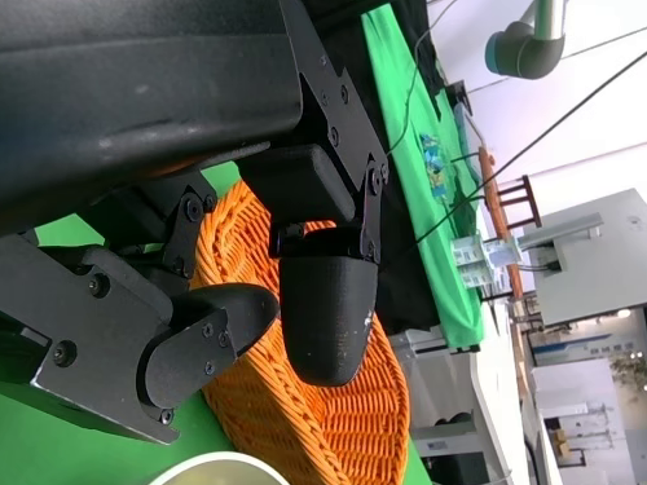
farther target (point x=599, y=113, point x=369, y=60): point x=599, y=113
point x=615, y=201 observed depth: 1.5 m
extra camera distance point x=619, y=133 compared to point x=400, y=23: 0.8 m
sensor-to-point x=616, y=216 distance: 1.5 m
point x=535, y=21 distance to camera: 1.3 m
